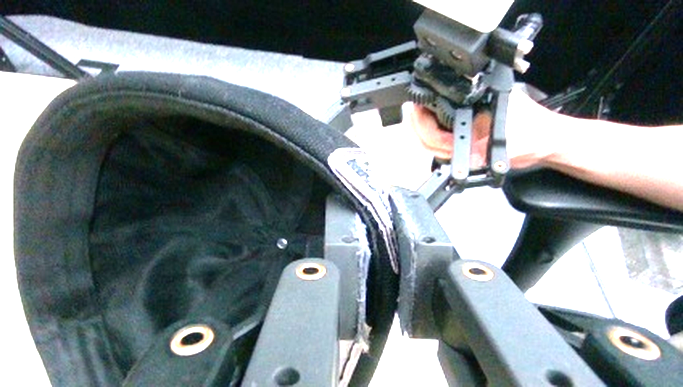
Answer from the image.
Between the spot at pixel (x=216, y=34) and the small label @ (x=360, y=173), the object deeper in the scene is the spot at pixel (x=216, y=34).
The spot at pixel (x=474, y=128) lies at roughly 22.3 centimeters from the camera.
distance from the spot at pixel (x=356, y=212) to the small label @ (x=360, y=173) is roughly 1.0 centimeters
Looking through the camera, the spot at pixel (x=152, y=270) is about 18.3 centimeters away.
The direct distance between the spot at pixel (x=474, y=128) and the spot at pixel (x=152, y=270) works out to 20.6 centimeters.
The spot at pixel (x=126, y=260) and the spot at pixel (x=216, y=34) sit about 129.4 centimeters from each other.
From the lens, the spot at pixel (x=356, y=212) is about 9.3 centimeters away.
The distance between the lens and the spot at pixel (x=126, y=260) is 18.1 centimeters.
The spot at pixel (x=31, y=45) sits 111.9 centimeters from the camera.
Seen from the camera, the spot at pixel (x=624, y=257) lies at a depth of 118.8 centimeters.
